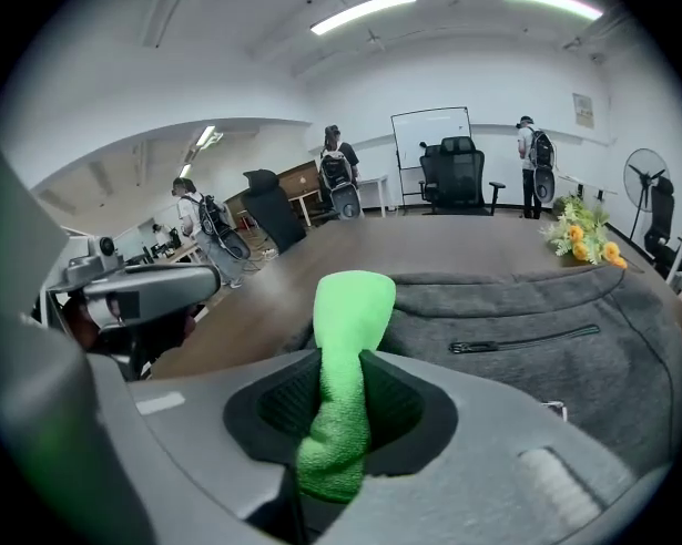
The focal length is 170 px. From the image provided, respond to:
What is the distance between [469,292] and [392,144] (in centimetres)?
338.1

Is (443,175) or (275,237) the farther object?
(443,175)

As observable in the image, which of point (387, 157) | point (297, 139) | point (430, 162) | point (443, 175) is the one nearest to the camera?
point (443, 175)

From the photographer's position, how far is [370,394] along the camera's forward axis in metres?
0.087

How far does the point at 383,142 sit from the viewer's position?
2527 mm

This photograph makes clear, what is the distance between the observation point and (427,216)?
521mm

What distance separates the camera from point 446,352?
4.95 inches

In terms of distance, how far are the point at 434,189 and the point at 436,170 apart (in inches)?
15.47

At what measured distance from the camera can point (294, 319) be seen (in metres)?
0.272

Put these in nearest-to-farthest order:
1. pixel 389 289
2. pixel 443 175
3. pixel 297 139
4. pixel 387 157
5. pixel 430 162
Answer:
pixel 389 289 → pixel 443 175 → pixel 430 162 → pixel 387 157 → pixel 297 139

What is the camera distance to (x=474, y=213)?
47.15 inches

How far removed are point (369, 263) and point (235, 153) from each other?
19.047 feet

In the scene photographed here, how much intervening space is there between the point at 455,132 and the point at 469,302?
9.811 ft

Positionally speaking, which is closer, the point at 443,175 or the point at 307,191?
the point at 443,175

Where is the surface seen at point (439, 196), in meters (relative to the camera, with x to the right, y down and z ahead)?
(0.985, -0.757, 1.435)

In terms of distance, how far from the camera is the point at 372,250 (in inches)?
16.23

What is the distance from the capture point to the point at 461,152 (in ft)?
3.764

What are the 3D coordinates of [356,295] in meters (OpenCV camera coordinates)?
(0.011, 0.016, 0.113)

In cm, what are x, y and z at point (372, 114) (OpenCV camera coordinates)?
(53.9, -278.4, 224.5)

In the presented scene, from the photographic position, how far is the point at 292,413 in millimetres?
75

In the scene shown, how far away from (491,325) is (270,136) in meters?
4.904

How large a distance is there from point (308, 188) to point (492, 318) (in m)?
4.227

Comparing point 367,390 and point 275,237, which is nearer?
point 367,390
